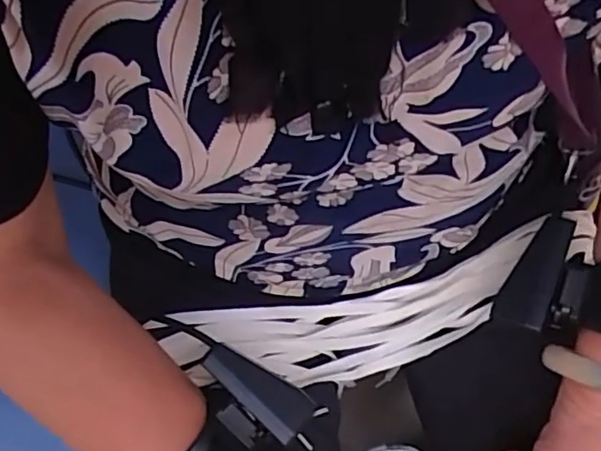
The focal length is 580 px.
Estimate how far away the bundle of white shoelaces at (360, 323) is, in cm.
40.6
